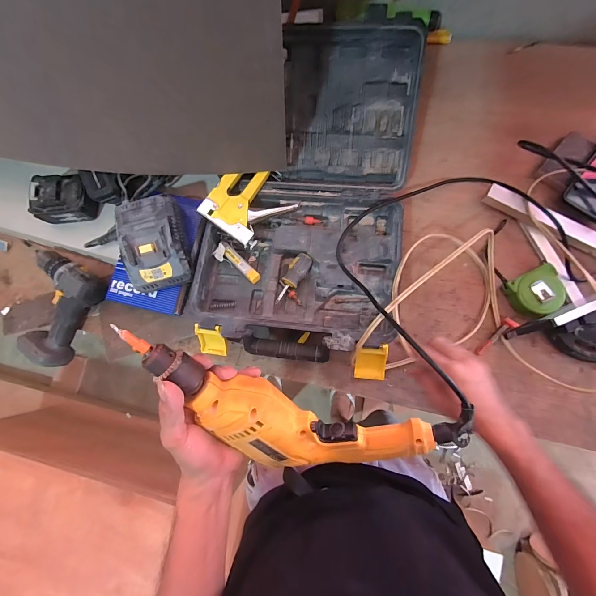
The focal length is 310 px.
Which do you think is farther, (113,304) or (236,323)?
(113,304)

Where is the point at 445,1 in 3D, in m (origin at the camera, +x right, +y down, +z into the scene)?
(0.268, -0.538, 0.566)

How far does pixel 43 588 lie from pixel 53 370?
88.5cm

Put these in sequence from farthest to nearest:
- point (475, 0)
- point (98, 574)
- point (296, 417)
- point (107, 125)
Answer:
point (98, 574) > point (475, 0) > point (107, 125) > point (296, 417)

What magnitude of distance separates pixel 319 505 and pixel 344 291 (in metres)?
0.304

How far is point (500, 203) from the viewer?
0.540 meters

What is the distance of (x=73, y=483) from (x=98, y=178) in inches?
35.52

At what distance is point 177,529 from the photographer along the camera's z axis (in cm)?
32.2

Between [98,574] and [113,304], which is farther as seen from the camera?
[98,574]

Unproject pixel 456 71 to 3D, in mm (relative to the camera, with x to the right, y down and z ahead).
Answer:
(309, -442, 608)

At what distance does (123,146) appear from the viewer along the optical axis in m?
0.500

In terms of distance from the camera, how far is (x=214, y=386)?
0.331 meters

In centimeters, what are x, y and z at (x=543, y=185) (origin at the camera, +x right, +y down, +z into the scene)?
(44.1, -20.2, 55.8)

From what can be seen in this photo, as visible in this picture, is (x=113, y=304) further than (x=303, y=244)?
Yes

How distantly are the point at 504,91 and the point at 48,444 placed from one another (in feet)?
5.350

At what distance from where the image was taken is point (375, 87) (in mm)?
524

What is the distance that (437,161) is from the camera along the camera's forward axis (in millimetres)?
595

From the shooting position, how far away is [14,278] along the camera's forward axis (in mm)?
649

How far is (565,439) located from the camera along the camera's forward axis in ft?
1.645

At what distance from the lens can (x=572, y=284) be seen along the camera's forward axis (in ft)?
1.718

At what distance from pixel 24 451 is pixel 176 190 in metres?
1.052

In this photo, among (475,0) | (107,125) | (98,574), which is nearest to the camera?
(107,125)

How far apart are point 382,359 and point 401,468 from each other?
0.202 m
